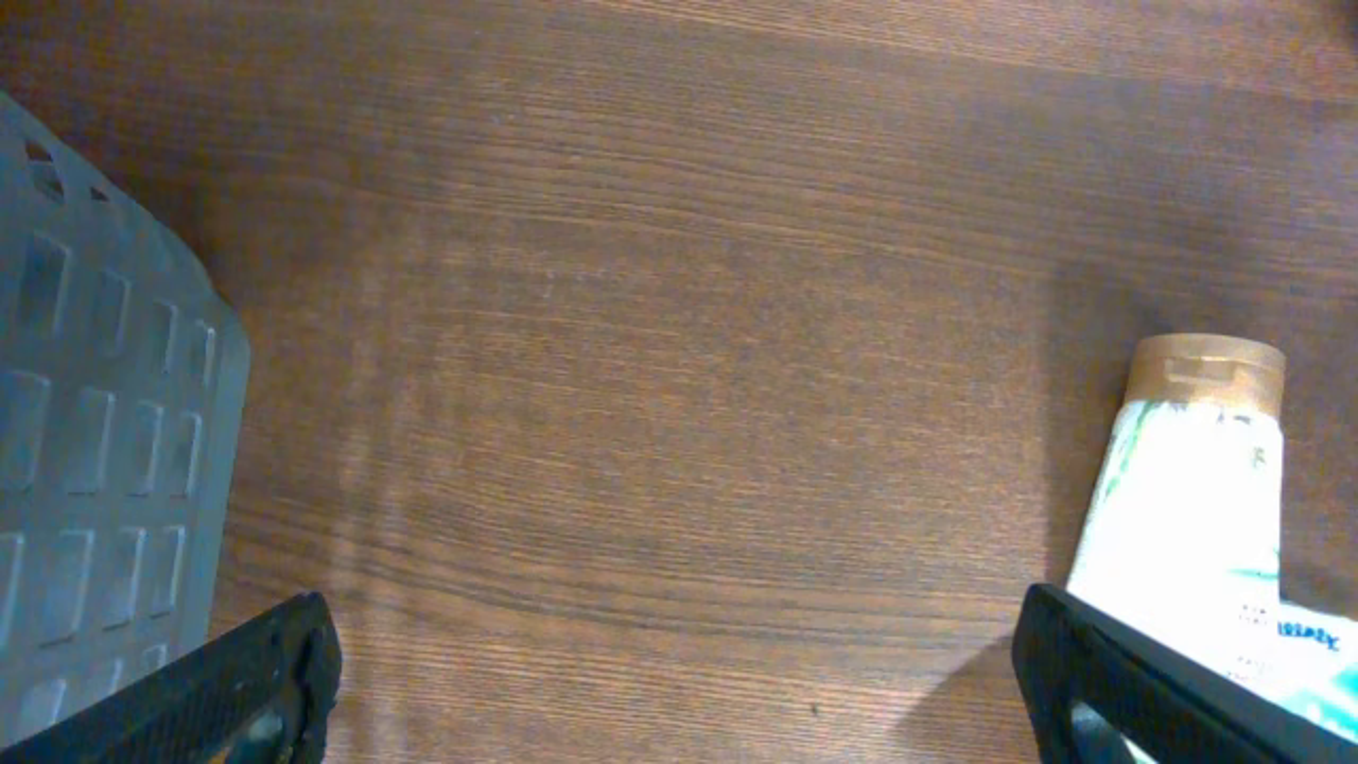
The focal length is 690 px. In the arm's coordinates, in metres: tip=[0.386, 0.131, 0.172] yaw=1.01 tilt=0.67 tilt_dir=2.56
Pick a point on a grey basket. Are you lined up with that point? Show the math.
Grey basket: pixel (124, 351)
Spot straight below the gripper: (669, 565)
Error right in the picture: about -0.160 m
Error up in the picture: about 0.063 m
Picture right, in the arm's axes = (cos(yaw), sin(yaw)) = (cos(1.01), sin(1.01)) = (0.532, 0.847)
Picture up, in the arm's axes = (-sin(yaw), cos(yaw)) = (-0.847, 0.532)
Move = error right * picture right + error up * picture up = -0.160 * (0.532, 0.847) + 0.063 * (-0.847, 0.532) = (-0.138, -0.102) m
Goal = tip + move = (0.386, 0.131) + (-0.138, -0.102) = (0.248, 0.029) m
Length of the move = sqrt((-0.138)^2 + (-0.102)^2) = 0.172 m
Lined up (within 0.02 m)? 0.172 >= 0.02, so no
